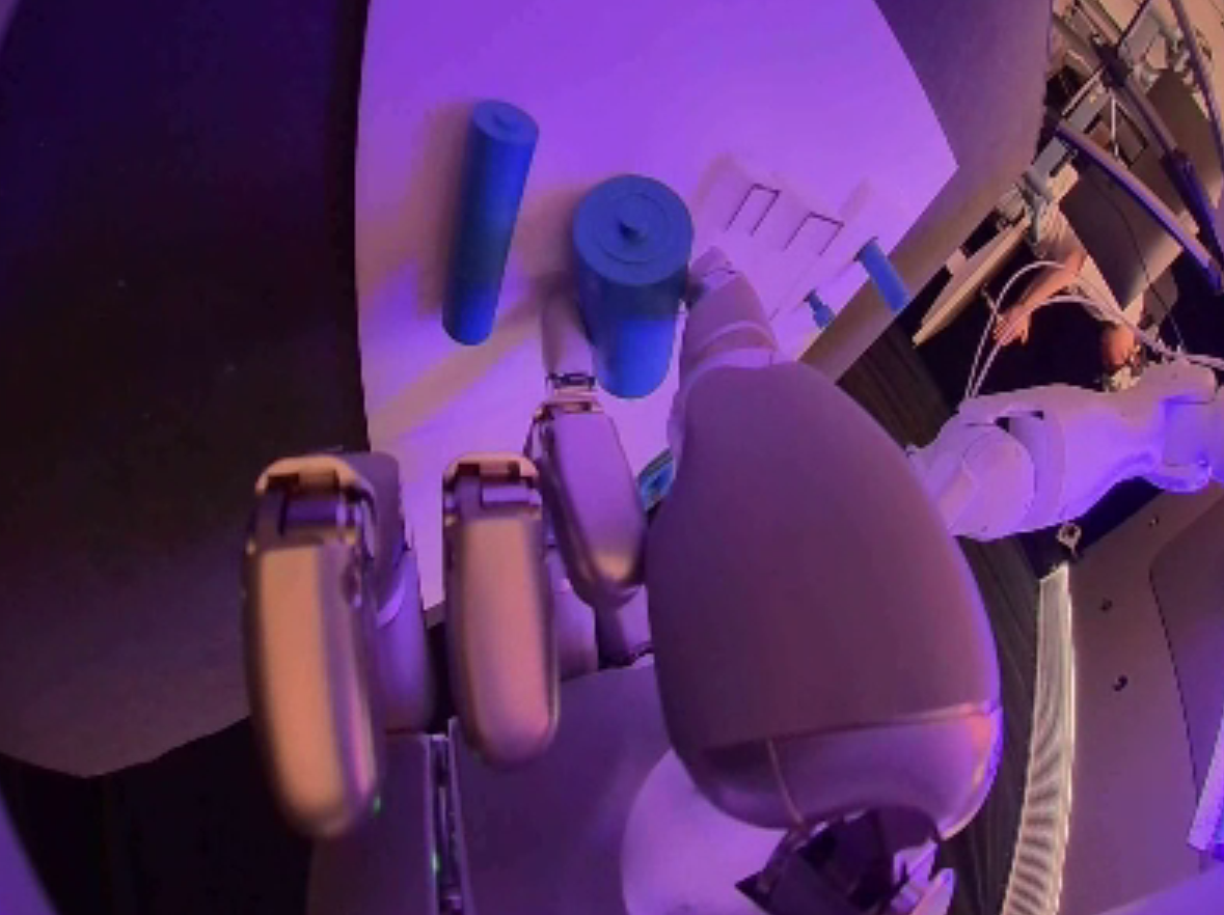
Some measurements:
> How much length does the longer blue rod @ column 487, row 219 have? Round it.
My estimate is 5 cm.
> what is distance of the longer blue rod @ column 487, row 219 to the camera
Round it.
The camera is 8 cm from the longer blue rod @ column 487, row 219.
